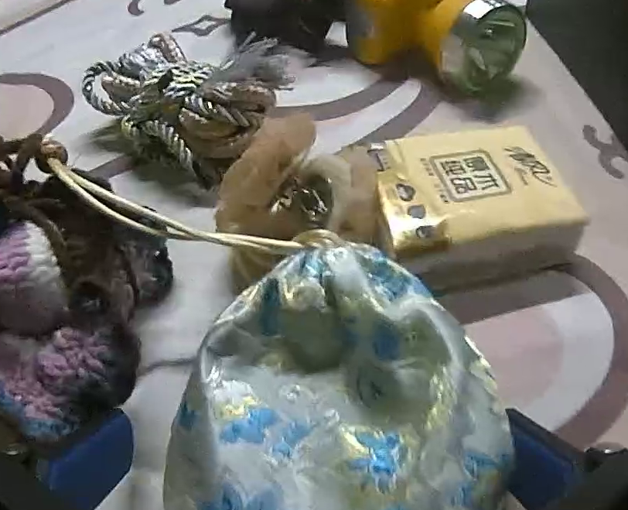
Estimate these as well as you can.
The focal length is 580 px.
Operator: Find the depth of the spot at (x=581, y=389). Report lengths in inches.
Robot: I'd estimate 6.6 in.
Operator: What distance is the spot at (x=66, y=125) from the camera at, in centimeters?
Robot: I'd estimate 27.0 cm.
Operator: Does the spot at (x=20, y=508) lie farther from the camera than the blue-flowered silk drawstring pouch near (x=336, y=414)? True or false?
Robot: False
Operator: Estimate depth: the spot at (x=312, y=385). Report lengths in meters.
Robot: Estimated at 0.117 m.
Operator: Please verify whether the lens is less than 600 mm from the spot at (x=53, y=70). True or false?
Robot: True
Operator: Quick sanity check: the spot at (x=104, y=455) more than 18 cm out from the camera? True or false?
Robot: False
